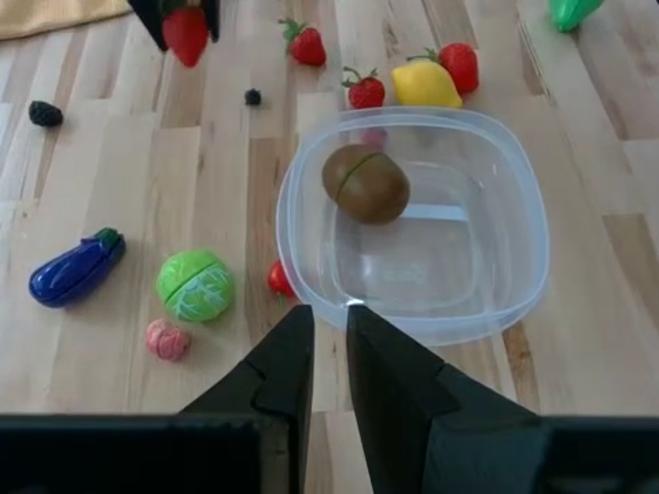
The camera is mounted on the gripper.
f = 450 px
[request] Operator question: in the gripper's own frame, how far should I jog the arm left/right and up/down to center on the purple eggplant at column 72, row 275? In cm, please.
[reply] left 17.1 cm; down 6.8 cm
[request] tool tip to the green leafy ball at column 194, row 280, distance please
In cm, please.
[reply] about 19.8 cm
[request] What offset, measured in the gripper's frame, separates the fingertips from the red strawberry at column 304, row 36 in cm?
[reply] left 0.5 cm; up 10.2 cm; forward 35.4 cm
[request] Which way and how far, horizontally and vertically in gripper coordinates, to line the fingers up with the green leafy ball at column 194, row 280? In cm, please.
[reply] left 7.8 cm; down 6.3 cm
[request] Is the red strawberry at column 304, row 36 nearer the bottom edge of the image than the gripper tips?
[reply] no
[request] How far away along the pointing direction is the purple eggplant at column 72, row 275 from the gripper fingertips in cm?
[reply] about 19.1 cm
